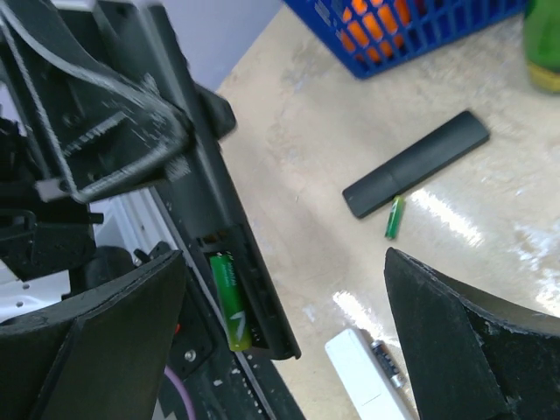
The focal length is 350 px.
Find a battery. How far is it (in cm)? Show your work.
Location: (230, 297)
Edges: (220, 254), (243, 350)
Size in the image = sqrt((243 - 220)^2 + (350 - 254)^2) = 99 px
True size: about 4.4 cm
Distance from the camera = focal length * true size / size in the image = 350 * 4.4 / 99 = 15.6 cm
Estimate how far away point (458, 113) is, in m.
0.346
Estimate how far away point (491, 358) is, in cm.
7.0
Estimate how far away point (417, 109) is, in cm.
37.3
